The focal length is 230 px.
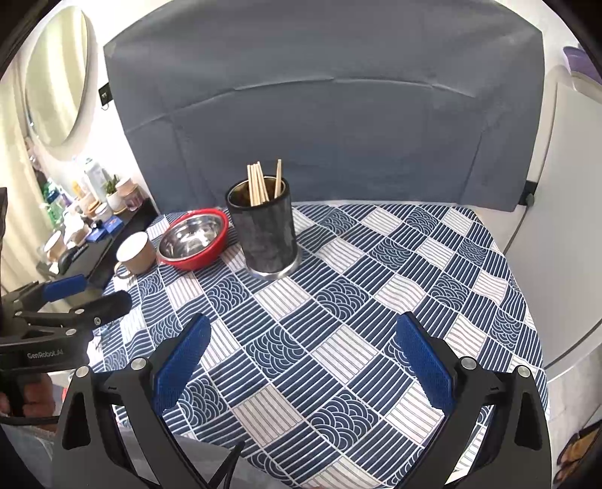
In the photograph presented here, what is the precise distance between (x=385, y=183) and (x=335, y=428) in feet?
1.709

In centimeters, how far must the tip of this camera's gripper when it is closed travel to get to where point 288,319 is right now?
25.0

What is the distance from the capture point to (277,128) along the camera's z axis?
458 mm

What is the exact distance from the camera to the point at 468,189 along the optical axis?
48.7 cm

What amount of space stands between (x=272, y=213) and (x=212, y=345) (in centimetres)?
23.9

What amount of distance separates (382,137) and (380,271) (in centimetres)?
29.0

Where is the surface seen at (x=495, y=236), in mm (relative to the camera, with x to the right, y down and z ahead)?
(499, -38, 433)

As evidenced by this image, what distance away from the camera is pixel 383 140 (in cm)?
44.7

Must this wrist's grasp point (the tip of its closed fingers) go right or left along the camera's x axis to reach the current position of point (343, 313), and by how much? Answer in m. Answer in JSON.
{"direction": "right", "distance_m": 0.070}

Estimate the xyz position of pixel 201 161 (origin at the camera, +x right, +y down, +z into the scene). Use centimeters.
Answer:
(-25.5, -23.1, 52.9)

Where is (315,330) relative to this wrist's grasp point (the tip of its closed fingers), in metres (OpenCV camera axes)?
(0.023, 0.089, 0.220)

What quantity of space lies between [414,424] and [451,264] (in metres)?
0.323

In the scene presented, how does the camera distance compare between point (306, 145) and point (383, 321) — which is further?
point (306, 145)

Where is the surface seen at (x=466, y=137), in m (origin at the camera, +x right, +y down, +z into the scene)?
(0.395, -0.270, 0.391)

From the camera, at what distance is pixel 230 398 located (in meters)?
0.278

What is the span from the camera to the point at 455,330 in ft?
1.005

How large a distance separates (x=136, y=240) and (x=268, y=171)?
37.3 cm

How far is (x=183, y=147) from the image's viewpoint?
500 millimetres

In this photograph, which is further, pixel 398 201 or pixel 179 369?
pixel 398 201

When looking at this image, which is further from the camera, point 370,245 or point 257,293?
point 370,245

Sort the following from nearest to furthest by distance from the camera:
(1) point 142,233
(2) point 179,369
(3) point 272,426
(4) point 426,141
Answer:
(2) point 179,369 < (3) point 272,426 < (4) point 426,141 < (1) point 142,233

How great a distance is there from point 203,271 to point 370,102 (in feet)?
1.650

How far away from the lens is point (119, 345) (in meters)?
0.339

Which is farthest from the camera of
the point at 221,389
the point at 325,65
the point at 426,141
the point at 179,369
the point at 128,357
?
the point at 426,141

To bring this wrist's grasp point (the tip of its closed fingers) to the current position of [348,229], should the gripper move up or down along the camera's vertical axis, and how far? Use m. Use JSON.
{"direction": "up", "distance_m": 0.085}

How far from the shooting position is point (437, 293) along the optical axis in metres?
0.367

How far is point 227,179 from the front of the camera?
564mm
